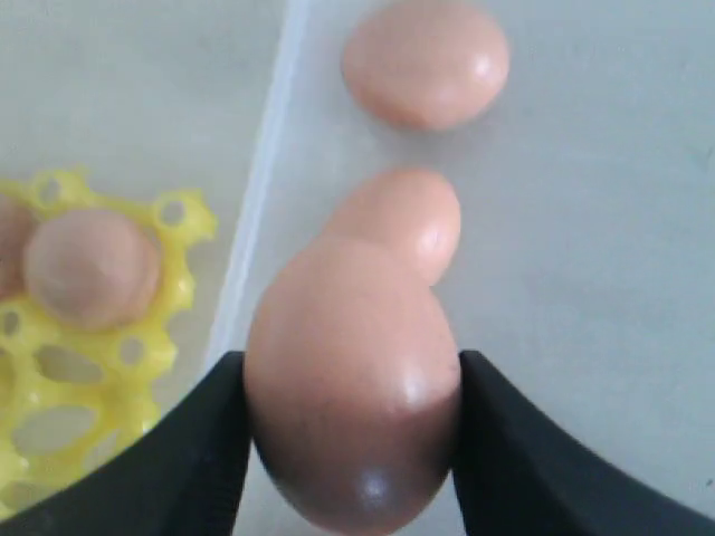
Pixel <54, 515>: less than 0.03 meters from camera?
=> No
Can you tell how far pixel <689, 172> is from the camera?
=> The distance between the lens and pixel <689, 172> is 0.202 meters.
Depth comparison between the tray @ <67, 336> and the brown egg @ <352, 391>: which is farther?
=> In terms of distance to the camera, between the tray @ <67, 336> and the brown egg @ <352, 391> the larger belongs to the tray.
